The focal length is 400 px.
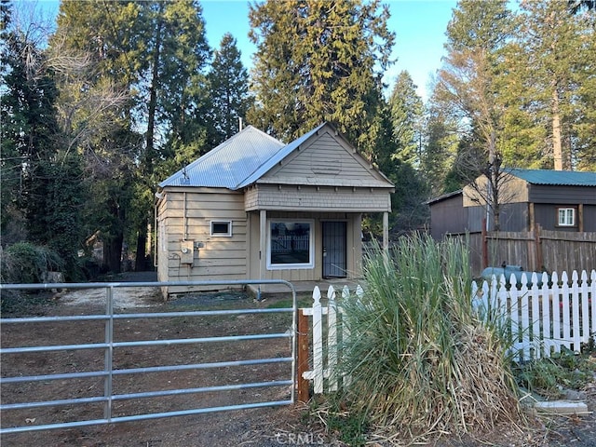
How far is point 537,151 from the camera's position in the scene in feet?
85.4

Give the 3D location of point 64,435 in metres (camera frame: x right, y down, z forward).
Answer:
(-1.81, 1.64, 3.14)

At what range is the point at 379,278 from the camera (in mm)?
3279

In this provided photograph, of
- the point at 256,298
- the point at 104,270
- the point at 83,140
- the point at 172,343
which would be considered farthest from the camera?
the point at 104,270

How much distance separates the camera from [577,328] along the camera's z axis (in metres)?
4.62

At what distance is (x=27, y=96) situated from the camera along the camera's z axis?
14375 mm

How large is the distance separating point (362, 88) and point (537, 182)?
10106 millimetres

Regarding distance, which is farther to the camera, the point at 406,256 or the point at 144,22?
the point at 144,22

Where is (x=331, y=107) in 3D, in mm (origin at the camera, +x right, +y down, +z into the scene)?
(1883, -6603, 23016)

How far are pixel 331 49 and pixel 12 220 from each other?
17.9 m

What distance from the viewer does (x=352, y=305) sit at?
3.37 meters

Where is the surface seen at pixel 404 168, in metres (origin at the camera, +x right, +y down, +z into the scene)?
(6.85, -3.56, 25.97)

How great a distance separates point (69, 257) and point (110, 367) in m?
13.4

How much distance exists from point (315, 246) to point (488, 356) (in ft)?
31.6

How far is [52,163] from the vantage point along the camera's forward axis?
47.7 feet

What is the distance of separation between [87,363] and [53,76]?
13844 mm

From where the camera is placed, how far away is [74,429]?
324 cm

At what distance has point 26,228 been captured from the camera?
14.4m

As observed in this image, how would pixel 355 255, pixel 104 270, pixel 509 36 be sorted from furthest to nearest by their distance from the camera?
pixel 509 36
pixel 104 270
pixel 355 255

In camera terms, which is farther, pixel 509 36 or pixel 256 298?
pixel 509 36

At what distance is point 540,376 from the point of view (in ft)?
12.1

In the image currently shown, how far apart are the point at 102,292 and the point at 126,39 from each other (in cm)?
1699

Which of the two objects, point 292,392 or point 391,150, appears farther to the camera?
point 391,150
